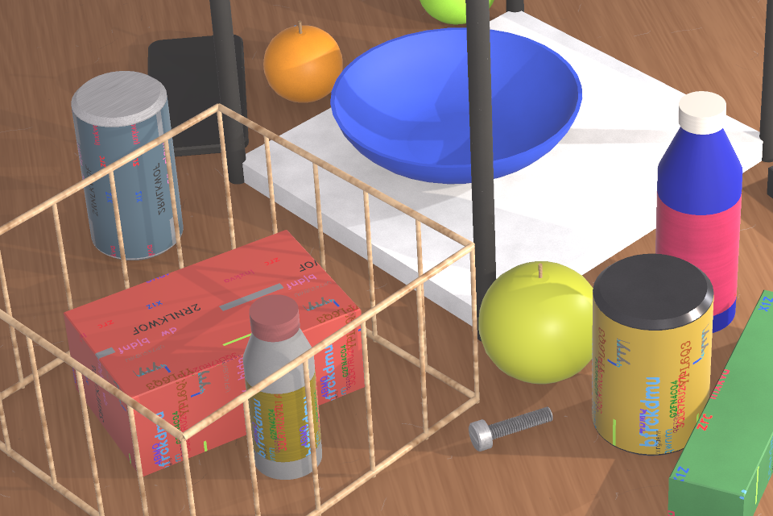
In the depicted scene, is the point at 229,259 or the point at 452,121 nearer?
the point at 229,259

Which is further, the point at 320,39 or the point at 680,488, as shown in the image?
the point at 320,39

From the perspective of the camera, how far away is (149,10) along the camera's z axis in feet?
6.49

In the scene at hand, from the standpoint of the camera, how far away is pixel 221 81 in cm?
172.6

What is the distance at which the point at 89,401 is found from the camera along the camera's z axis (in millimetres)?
1580

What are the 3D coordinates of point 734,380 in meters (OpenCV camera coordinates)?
(0.219, 0.077, 1.520)

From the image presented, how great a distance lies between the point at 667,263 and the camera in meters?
1.50

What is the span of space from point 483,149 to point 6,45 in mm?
570

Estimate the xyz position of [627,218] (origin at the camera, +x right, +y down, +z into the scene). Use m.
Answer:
(0.169, -0.028, 1.694)

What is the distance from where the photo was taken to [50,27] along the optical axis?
1966 millimetres

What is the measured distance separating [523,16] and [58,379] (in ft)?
1.71

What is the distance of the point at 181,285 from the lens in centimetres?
157.7

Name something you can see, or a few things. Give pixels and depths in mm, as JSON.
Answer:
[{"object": "bottle", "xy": [284, 395], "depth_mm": 1479}]

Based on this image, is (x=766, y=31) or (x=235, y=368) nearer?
(x=235, y=368)

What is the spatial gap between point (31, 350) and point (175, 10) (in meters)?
0.58

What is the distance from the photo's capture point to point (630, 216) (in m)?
1.70

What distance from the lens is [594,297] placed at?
1482 mm

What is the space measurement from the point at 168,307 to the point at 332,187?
22.3cm
